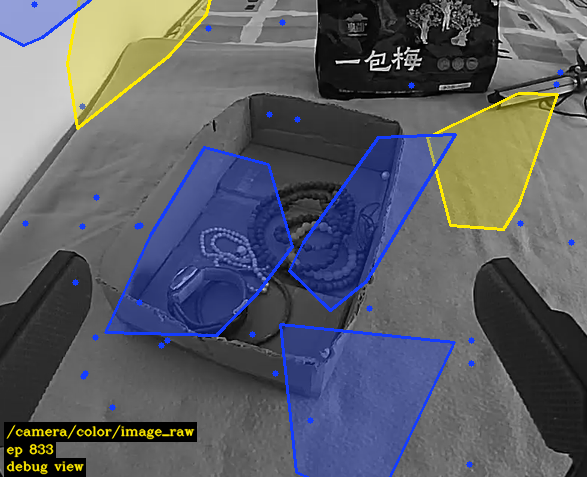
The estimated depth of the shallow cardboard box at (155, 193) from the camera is 360 millimeters.
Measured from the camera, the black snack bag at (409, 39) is 517 millimeters away.
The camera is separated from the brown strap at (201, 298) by 355 millimeters.
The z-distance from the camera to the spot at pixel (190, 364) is 327 millimeters.
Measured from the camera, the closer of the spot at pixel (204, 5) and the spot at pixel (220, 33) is the spot at pixel (220, 33).
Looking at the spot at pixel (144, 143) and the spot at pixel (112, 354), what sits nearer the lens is the spot at pixel (112, 354).
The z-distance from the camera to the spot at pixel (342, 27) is 503 millimeters.
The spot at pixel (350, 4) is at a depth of 488 millimeters.
